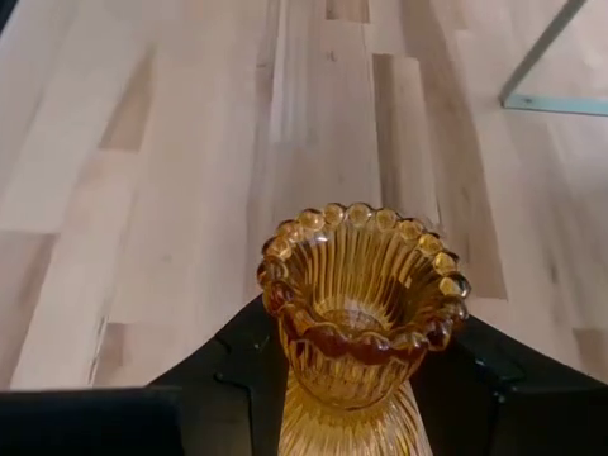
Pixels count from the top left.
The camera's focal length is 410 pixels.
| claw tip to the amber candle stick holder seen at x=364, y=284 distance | 1.8 centimeters |
